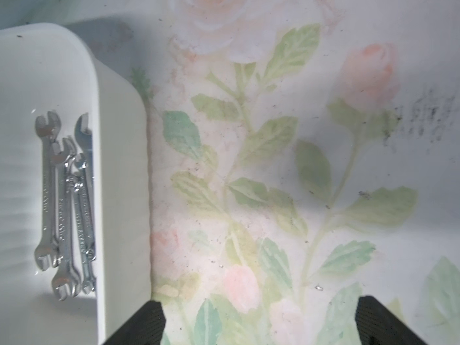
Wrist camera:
lateral move to align with the wrench near x=46, y=252 - left by 0.21 meters
the wrench near x=46, y=252 observed depth - 0.23 meters
